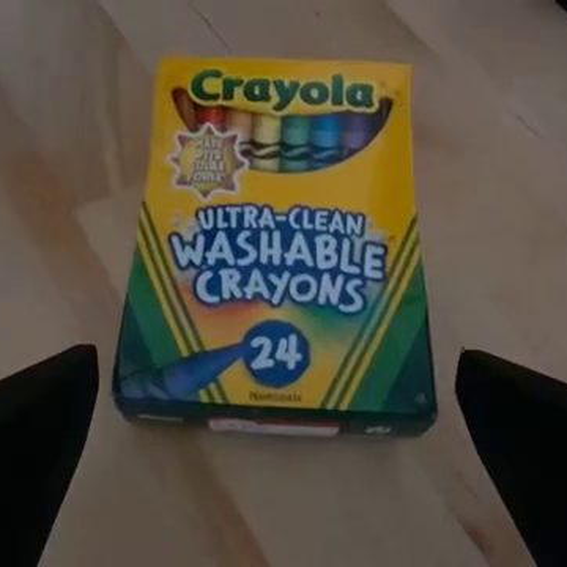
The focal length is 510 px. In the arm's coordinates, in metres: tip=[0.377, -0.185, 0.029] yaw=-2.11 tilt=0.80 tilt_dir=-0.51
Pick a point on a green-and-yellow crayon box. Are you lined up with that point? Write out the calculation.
Green-and-yellow crayon box: pixel (274, 336)
Spot straight below the gripper: (288, 378)
Offset right in the image ≈ -0.003 m
Offset up in the image ≈ 0.010 m
Image right, in the arm's axes = (cos(yaw), sin(yaw)) = (cos(-2.11), sin(-2.11)) = (-0.513, -0.858)
Image up, in the arm's axes = (-sin(yaw), cos(yaw)) = (0.858, -0.513)
Move = offset right · image right + offset up · image up = -0.003 · (-0.513, -0.858) + 0.010 · (0.858, -0.513) = (0.010, -0.003) m
Target = tip + move = (0.377, -0.185) + (0.010, -0.003) = (0.387, -0.188) m
Length of the move = √(0.010² + (-0.003)²) = 0.010 m
Lined up (within 0.02 m)? 0.010 < 0.02, so yes
